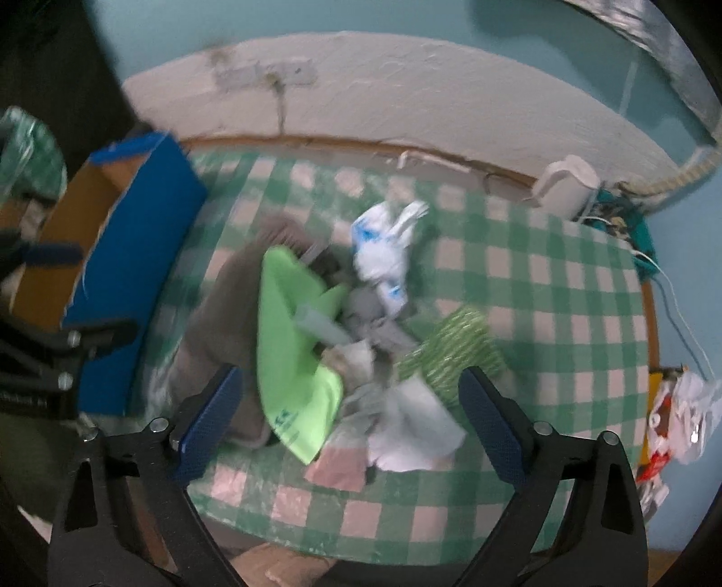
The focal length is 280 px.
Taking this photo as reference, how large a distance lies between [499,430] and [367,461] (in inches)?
6.49

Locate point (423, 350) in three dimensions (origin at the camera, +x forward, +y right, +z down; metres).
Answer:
(0.235, 0.066, 0.051)

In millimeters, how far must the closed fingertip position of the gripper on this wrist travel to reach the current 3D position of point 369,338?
115

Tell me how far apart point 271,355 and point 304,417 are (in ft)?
0.179

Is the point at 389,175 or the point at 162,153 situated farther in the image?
the point at 389,175

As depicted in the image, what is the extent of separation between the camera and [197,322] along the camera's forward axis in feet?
0.688

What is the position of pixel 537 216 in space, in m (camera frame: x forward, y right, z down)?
(0.289, 0.243, -0.098)

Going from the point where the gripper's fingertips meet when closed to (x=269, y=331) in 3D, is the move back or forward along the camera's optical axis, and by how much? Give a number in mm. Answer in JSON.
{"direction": "forward", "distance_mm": 74}

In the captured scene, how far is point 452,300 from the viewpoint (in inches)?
10.96

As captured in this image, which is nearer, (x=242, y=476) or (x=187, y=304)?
(x=242, y=476)

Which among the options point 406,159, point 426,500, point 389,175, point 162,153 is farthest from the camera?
point 406,159

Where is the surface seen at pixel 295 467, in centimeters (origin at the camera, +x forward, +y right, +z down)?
(21.3, -4.8, 15.8)

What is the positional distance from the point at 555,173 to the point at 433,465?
0.720m

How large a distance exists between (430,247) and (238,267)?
200 millimetres

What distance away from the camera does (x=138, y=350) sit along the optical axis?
244 millimetres

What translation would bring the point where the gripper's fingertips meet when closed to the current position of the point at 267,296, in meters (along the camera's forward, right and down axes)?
(0.077, -0.063, -0.033)

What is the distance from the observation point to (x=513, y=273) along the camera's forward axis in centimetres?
28.4

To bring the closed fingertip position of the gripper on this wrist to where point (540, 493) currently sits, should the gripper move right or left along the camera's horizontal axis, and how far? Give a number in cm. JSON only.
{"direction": "right", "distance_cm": 4.5}

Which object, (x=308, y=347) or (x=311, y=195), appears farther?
(x=311, y=195)

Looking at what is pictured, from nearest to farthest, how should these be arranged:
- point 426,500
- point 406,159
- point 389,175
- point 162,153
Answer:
1. point 426,500
2. point 162,153
3. point 389,175
4. point 406,159

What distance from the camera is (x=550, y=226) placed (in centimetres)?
28.7

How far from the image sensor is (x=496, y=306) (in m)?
0.275

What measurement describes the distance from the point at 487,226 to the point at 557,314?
0.454 feet

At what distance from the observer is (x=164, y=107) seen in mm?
730

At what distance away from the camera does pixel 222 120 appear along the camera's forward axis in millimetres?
807

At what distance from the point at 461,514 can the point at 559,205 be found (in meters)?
0.788

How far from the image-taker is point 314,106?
730mm
